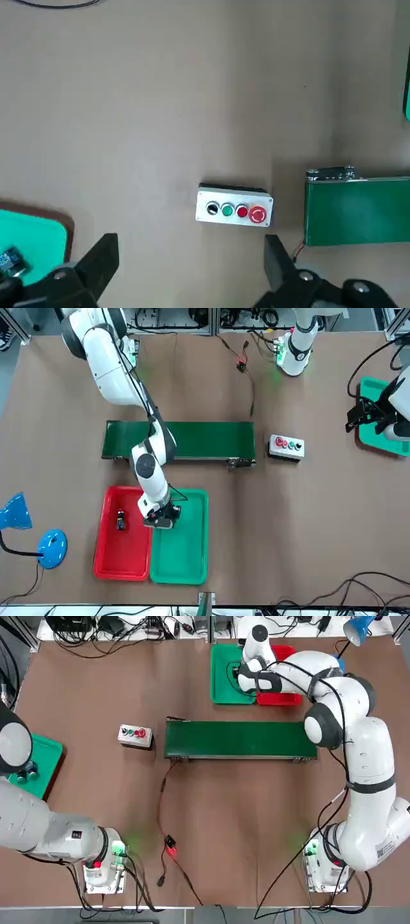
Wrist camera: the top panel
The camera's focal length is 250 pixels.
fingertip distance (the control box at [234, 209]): 40.6 cm
